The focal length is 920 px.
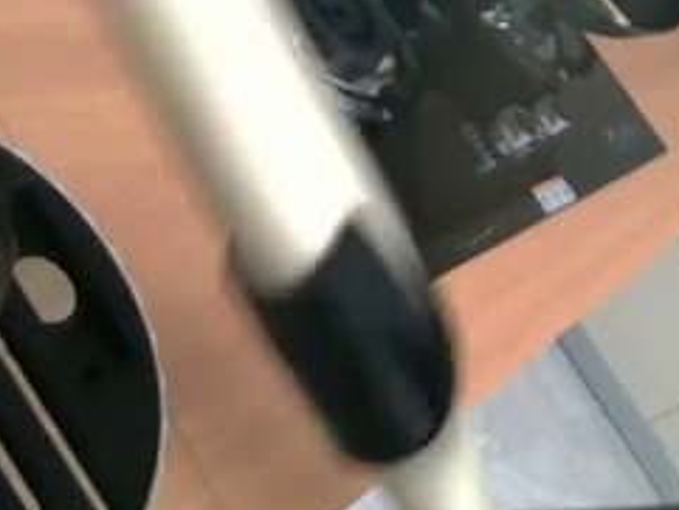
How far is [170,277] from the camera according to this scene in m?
0.54

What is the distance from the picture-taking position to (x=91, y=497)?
0.21 meters

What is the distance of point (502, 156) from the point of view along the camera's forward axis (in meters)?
0.94

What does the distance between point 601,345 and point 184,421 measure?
2.19 meters

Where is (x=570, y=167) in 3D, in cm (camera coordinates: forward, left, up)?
(104.2, -25.8, 9.9)

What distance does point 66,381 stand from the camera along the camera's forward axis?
0.713ft

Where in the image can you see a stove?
(477,97)

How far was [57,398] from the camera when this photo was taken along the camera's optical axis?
0.698 ft

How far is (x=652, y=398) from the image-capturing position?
248.9 cm

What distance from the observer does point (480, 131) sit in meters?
0.91

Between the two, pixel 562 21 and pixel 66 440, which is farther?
pixel 562 21

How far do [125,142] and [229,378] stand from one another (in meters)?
0.17

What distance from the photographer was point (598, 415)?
2.65 meters

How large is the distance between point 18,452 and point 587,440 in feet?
8.21

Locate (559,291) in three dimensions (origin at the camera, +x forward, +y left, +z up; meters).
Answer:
(0.910, -0.214, -0.036)

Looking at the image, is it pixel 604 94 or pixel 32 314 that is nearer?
pixel 32 314

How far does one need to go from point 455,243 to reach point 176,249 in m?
0.32
